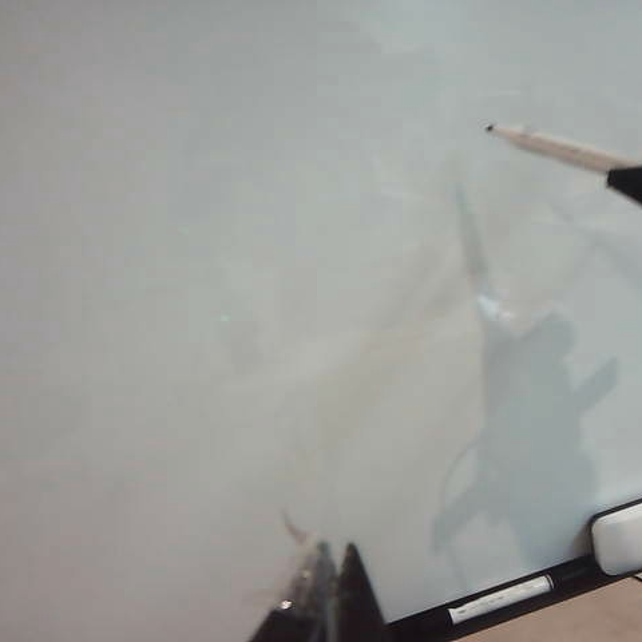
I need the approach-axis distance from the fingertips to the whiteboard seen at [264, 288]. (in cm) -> Close to 37.8 cm.
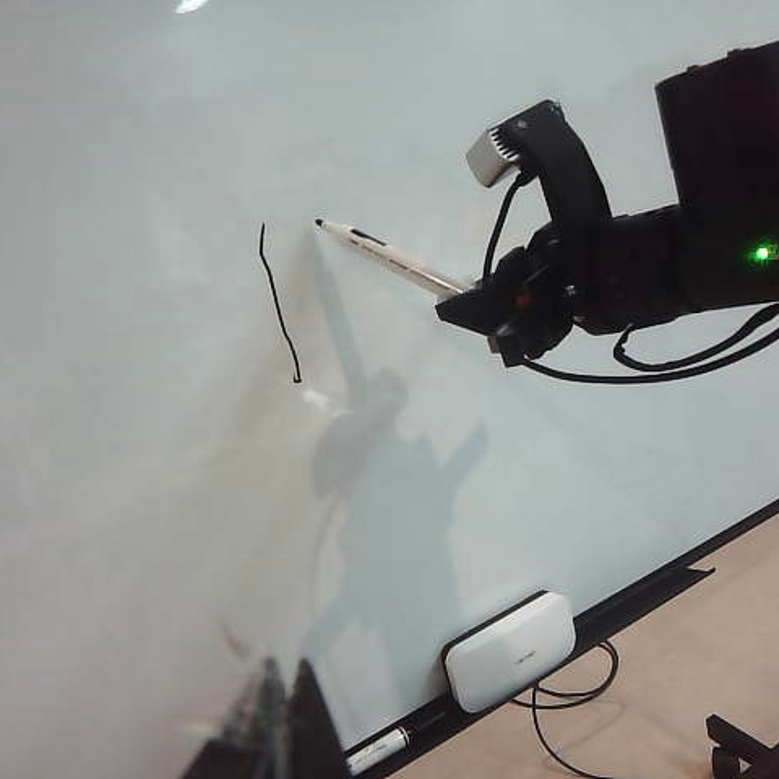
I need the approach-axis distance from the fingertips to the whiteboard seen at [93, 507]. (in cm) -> Close to 32.7 cm.
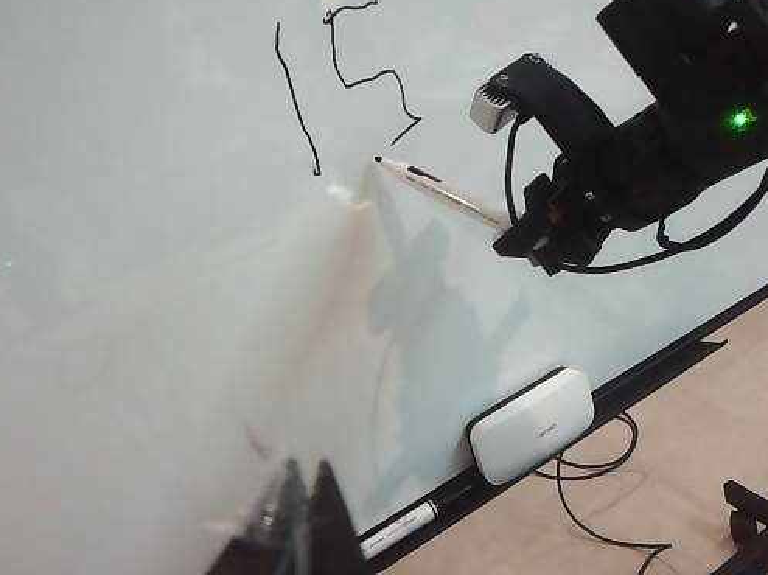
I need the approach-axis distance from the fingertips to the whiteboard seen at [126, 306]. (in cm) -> Close to 33.0 cm.
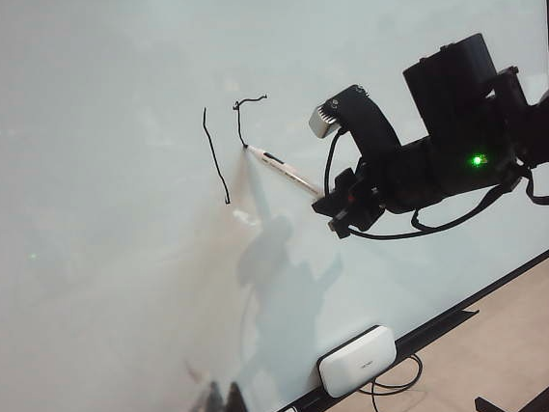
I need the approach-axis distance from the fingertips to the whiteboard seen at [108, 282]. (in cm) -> Close to 33.2 cm.
